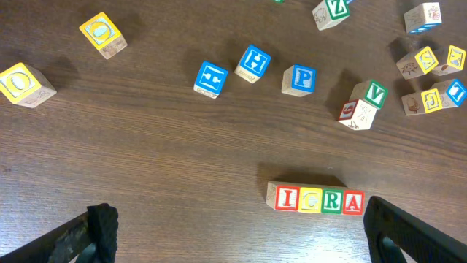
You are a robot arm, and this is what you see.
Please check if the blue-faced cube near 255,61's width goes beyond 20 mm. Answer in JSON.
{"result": true}
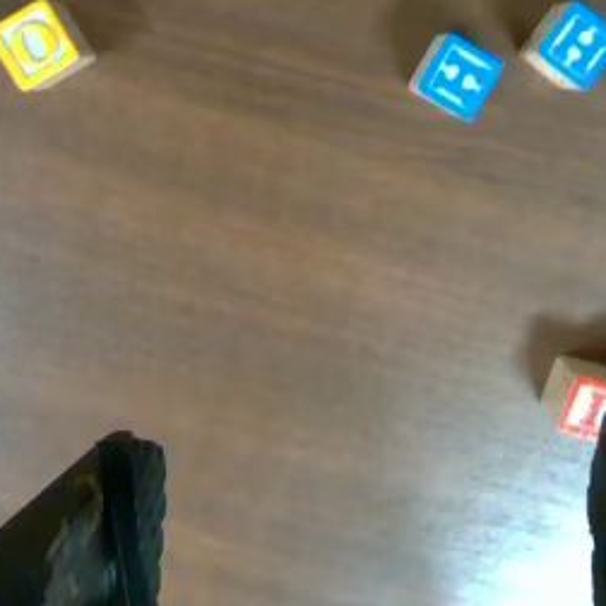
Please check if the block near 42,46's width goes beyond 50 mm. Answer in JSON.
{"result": false}
